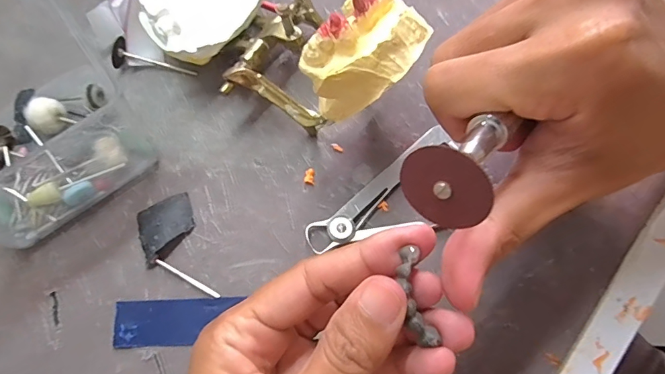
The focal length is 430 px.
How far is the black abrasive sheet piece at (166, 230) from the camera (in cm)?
21.6
